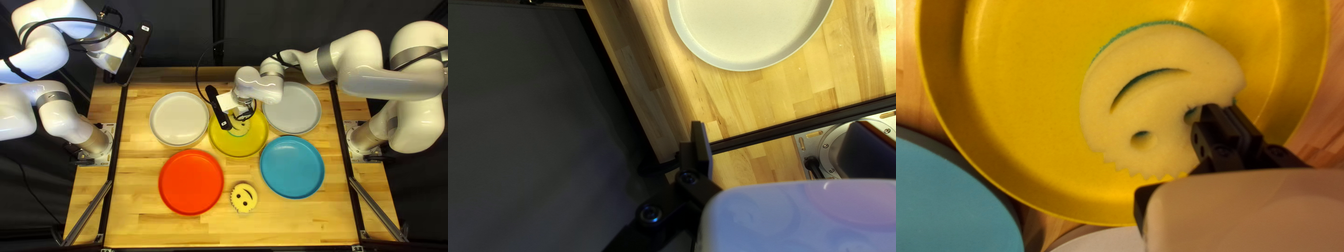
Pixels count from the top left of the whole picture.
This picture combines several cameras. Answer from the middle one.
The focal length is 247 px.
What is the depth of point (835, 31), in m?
0.391
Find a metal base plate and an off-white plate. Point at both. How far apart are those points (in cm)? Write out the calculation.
Metal base plate: pixel (802, 149), depth ≈ 47.7 cm
Off-white plate: pixel (746, 32), depth ≈ 41.5 cm
Offset across the image ≈ 23.8 cm
Depth offset = 47.7 - 41.5 = 6.2 cm
Total distance = sqrt(offset across the image^2 + depth offset^2) = sqrt(23.8^2 + 6.2^2) = 24.6 cm
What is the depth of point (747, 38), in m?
0.418
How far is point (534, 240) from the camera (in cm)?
35.1
